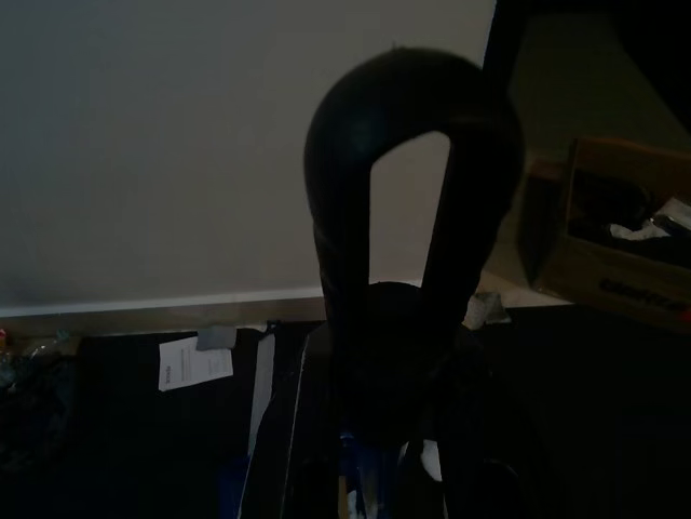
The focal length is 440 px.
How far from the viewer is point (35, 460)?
28.35 inches

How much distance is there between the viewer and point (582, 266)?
0.80 metres

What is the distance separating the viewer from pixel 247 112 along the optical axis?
494 mm

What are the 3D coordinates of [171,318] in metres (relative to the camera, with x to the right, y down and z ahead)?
(-0.330, 0.125, 0.837)

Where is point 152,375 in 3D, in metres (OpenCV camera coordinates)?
(-0.356, 0.228, 0.813)

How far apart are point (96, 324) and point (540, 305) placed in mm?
877

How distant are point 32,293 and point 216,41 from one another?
623 mm

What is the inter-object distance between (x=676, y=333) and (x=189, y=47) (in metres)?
0.95

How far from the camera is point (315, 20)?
0.41 meters

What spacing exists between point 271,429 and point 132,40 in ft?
1.53

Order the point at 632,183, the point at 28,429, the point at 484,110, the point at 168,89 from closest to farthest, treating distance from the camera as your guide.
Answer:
the point at 484,110 → the point at 168,89 → the point at 28,429 → the point at 632,183

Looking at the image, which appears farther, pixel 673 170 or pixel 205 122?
pixel 673 170

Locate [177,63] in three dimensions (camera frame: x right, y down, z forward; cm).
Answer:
(-16.9, -19.3, 44.3)

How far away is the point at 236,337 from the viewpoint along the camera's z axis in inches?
33.41

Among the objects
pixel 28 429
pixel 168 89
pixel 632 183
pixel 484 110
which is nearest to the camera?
pixel 484 110

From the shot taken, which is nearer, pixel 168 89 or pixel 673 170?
pixel 168 89

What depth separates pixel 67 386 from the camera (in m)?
0.79

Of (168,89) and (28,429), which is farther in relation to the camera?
(28,429)

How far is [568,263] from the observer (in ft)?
2.65

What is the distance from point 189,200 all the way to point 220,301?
26.0 centimetres

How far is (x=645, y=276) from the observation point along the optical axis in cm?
75.8

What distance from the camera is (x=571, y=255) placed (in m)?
0.79
